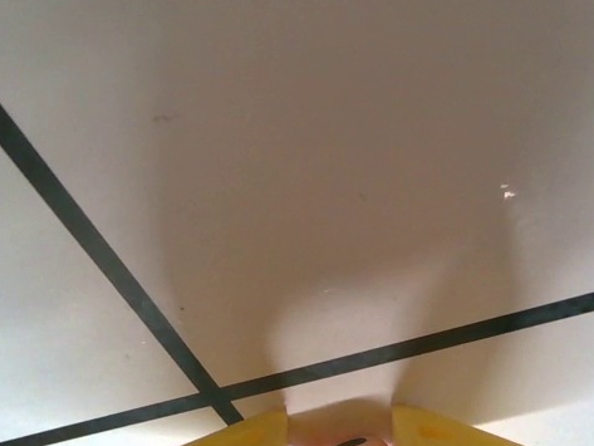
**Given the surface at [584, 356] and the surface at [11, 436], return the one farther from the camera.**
the surface at [11, 436]

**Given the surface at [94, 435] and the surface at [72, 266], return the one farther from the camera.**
the surface at [94, 435]

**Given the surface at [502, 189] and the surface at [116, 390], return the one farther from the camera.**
the surface at [116, 390]

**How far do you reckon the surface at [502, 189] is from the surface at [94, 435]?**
88mm

